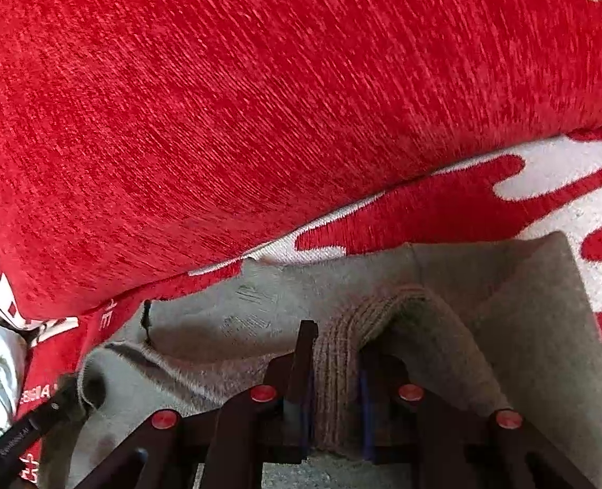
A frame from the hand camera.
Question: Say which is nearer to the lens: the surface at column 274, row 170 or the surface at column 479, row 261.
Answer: The surface at column 479, row 261

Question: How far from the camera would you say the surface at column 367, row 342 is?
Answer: 4.0 in

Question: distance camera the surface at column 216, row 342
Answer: 7.5 in

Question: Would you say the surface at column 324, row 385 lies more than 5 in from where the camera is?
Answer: No

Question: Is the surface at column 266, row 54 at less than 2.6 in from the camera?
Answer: No

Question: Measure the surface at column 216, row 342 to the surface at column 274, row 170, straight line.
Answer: 4.4 in

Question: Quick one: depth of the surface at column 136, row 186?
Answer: 6.2 in

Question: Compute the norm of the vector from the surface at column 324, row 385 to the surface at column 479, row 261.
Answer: 3.3 in

